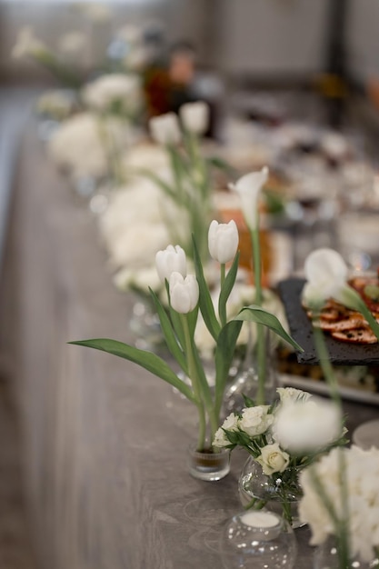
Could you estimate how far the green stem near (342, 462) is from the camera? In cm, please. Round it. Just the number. 134
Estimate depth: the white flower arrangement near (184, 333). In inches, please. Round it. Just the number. 65
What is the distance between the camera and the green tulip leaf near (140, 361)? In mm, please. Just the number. 1619
